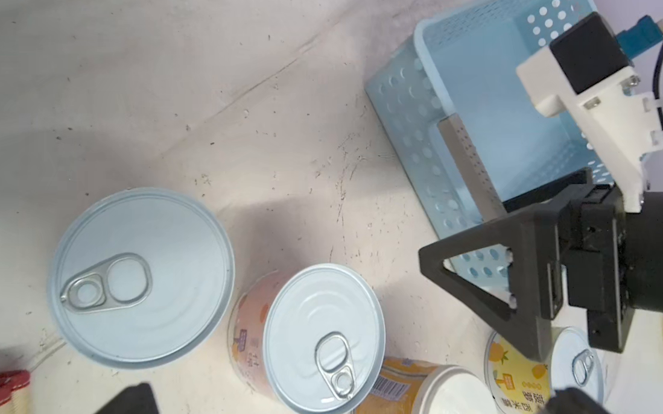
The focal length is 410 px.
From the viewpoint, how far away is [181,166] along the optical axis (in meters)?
0.264

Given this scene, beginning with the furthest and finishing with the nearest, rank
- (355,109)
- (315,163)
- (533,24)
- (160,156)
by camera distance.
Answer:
(533,24) > (355,109) > (315,163) > (160,156)

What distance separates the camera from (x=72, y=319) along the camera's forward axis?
17.7 cm

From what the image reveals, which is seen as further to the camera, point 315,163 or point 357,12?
point 357,12

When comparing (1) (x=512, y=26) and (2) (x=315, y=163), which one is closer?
(2) (x=315, y=163)

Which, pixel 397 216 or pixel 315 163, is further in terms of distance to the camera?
pixel 397 216

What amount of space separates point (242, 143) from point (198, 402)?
153 millimetres

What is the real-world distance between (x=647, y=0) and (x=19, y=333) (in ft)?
2.621

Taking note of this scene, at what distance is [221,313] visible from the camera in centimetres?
20.5

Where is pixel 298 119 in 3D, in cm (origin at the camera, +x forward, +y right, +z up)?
(31.1, -2.5, 6.4)

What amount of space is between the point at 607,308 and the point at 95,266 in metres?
0.233

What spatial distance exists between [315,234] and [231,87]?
0.377 ft

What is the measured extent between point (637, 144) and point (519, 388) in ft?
0.702

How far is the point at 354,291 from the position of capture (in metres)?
0.242

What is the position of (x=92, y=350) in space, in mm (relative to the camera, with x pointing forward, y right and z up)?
(177, -97, -54)

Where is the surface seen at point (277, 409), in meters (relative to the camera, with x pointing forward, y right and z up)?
(0.270, -0.033, -0.120)

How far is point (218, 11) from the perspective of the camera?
0.294 meters

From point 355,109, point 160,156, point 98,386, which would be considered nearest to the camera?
point 98,386

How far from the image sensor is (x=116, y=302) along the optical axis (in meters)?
0.184

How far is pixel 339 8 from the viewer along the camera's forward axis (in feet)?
1.149

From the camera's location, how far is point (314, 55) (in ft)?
1.076

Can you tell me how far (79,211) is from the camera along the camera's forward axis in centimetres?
23.5

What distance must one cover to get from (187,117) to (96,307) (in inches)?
5.18
